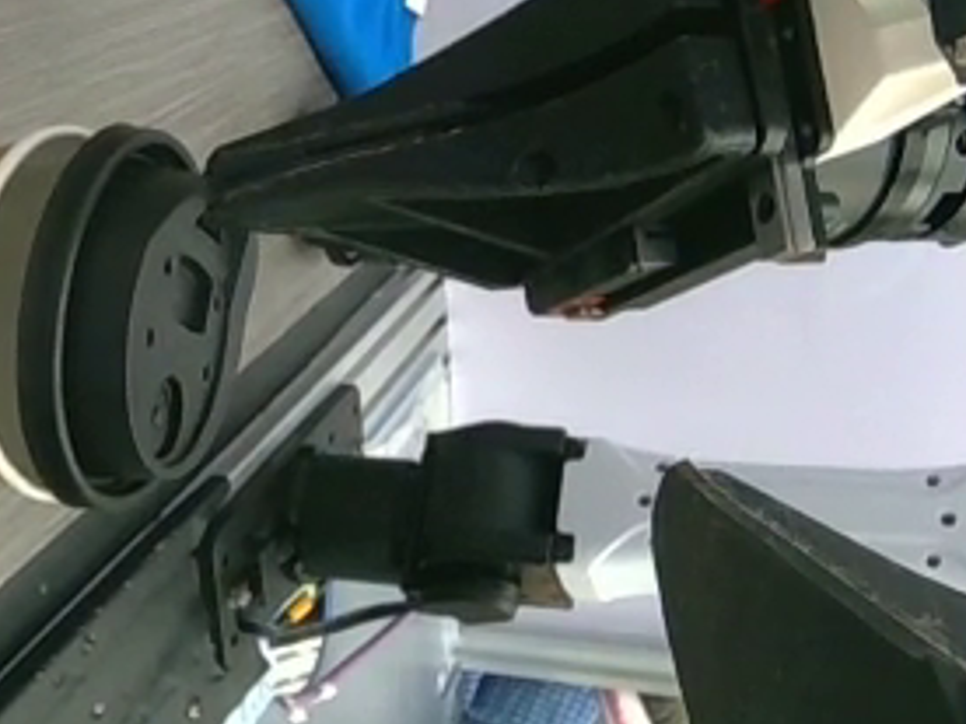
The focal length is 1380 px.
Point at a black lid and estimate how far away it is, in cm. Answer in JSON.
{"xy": [131, 316], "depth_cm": 28.5}
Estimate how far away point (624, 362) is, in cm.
93.3
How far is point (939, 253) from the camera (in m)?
0.83
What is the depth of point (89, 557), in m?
0.54
